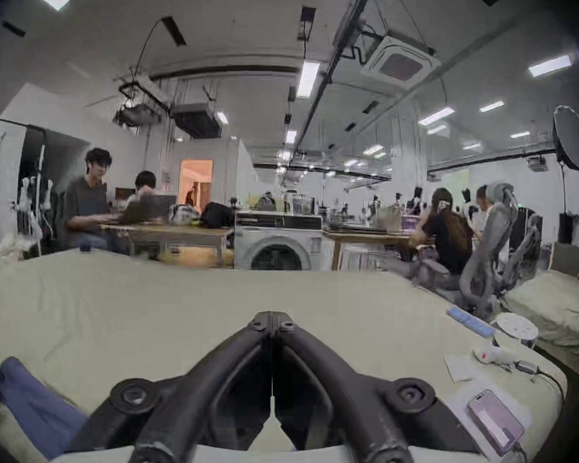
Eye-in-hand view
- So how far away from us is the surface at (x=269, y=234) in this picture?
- 50.9 in
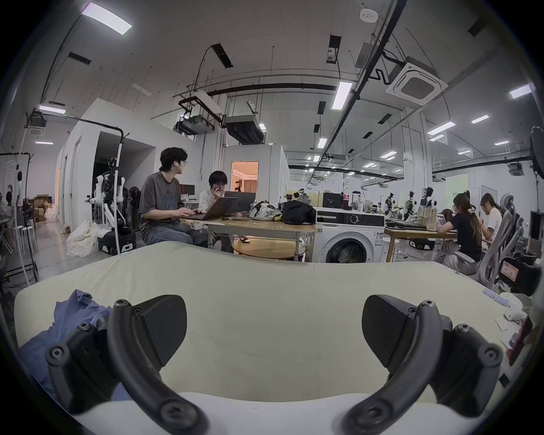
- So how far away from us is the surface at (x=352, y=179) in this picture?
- 292.0 in
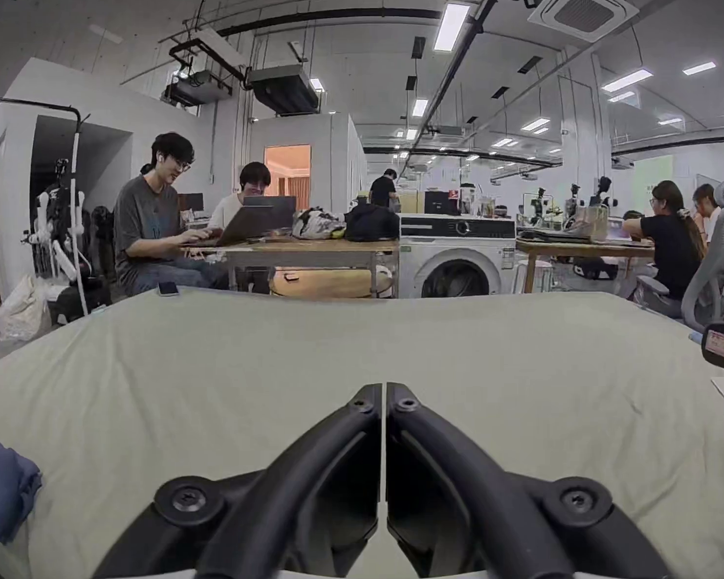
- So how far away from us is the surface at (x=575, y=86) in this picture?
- 152.8 in
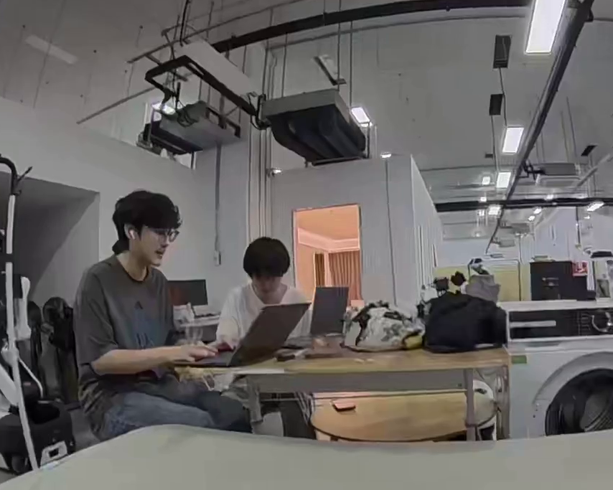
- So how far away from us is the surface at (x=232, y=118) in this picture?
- 241.5 in
